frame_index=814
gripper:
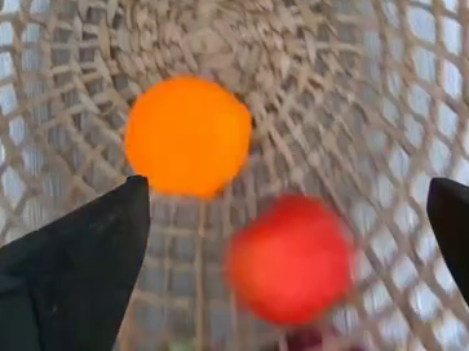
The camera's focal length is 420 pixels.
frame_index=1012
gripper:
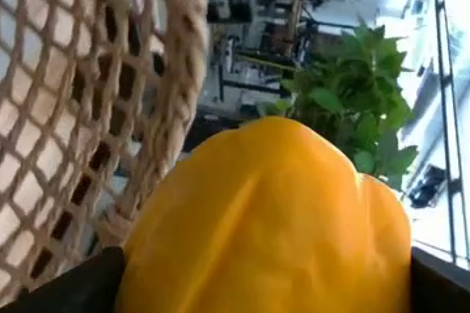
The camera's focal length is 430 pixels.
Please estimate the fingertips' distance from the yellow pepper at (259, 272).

0.026 m

